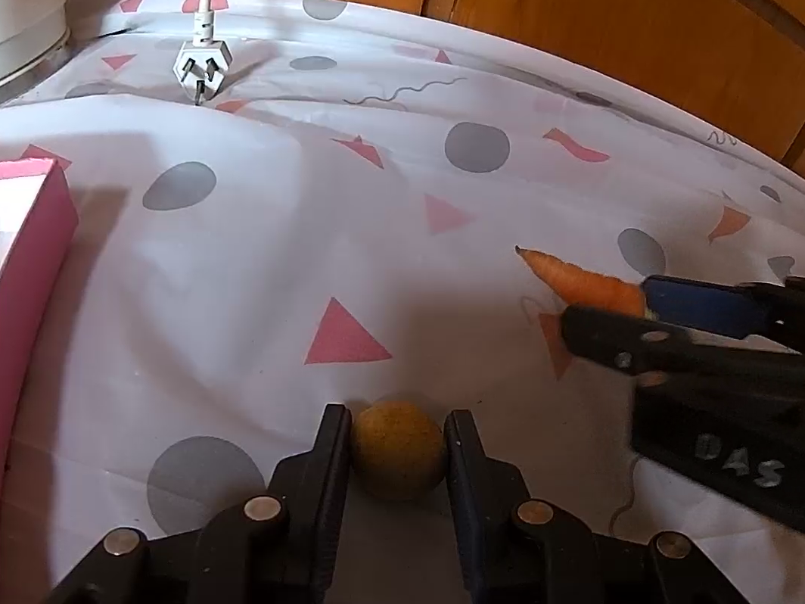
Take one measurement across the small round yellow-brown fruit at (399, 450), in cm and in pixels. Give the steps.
Actual span ≈ 2.5 cm
Endpoints: (399, 400), (399, 502)
Apparent span = 502 − 400 = 102 px
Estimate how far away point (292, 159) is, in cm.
17.7
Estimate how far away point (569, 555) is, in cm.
6.4
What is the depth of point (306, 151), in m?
0.18
